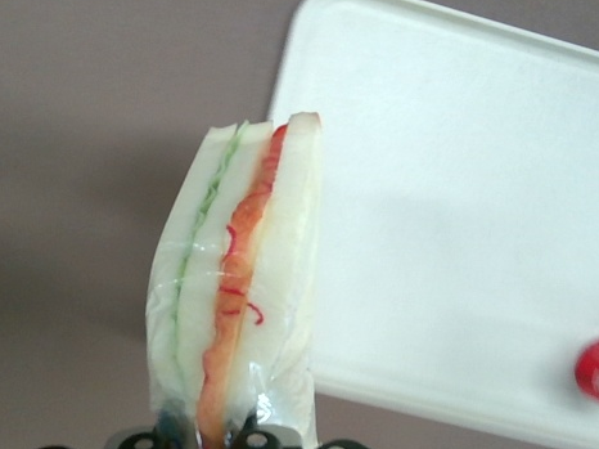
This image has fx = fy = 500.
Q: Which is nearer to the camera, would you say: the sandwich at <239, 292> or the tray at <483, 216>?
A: the sandwich
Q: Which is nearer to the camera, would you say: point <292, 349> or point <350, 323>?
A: point <292, 349>
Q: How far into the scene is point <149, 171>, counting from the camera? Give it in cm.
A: about 33.4cm
